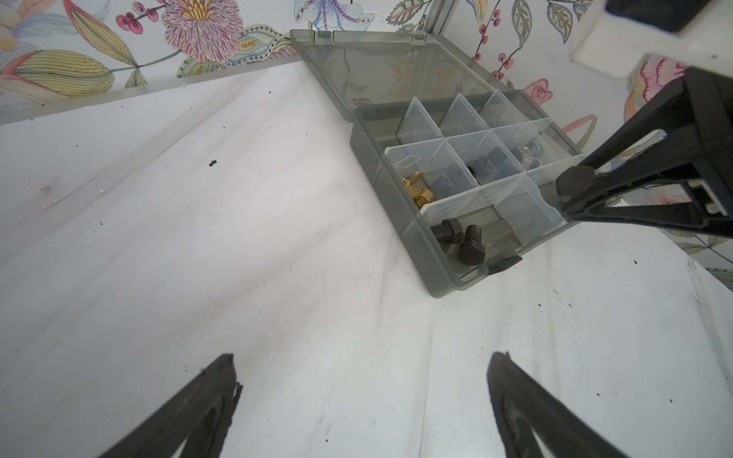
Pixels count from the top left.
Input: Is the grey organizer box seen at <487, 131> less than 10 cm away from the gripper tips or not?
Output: no
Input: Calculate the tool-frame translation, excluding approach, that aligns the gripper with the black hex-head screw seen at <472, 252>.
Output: right 10.6 cm, down 4.9 cm
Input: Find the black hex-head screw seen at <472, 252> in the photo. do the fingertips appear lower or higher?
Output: lower
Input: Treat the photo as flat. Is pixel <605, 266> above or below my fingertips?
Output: above
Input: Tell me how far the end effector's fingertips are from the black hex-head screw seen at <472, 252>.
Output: ~19.0 cm
